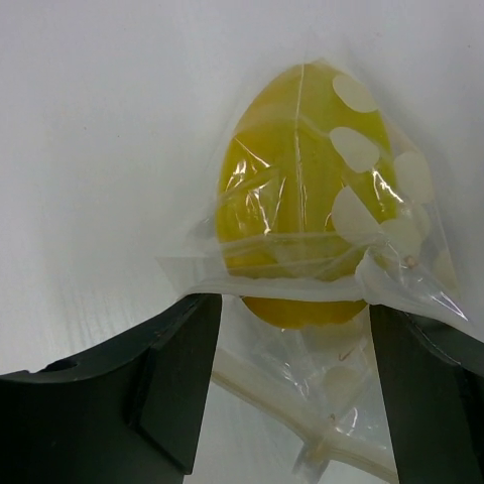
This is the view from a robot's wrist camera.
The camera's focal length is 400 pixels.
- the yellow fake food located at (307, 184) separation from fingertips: 48 mm
